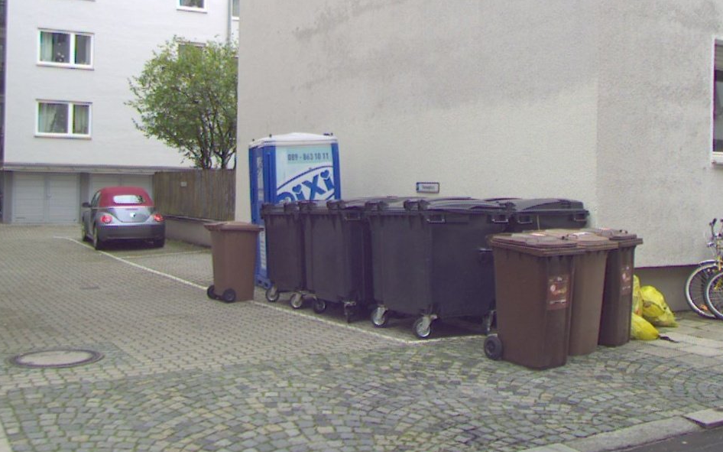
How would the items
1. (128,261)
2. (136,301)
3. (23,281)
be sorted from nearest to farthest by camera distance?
(136,301) < (23,281) < (128,261)

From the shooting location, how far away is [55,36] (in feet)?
110

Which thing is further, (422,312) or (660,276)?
(660,276)

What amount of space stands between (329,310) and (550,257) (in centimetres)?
351

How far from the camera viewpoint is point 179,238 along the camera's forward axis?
1964 cm

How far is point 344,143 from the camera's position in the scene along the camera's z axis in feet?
41.2

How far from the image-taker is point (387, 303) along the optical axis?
8117mm

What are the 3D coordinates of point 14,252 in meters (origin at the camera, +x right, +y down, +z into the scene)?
(-7.54, 0.57, 16.00)

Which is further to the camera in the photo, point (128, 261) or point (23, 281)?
point (128, 261)

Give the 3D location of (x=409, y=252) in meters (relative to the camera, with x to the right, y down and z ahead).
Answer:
(0.45, 0.25, 7.36)

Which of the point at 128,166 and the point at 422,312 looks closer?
the point at 422,312

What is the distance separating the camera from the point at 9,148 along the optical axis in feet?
95.7

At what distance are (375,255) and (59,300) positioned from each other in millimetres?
4731

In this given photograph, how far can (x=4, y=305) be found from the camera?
911cm

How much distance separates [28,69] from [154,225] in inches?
580

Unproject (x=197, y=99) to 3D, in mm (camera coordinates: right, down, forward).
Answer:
(-4546, -3342, 20387)

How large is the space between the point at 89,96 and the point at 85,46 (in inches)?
80.1

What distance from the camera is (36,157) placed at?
29630 mm

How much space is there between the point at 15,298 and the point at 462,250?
6163mm

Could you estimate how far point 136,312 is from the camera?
354 inches

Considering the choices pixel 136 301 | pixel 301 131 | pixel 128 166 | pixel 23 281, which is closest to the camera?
pixel 136 301

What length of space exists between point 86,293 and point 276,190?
10.1ft

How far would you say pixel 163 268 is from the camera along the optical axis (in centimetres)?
1359
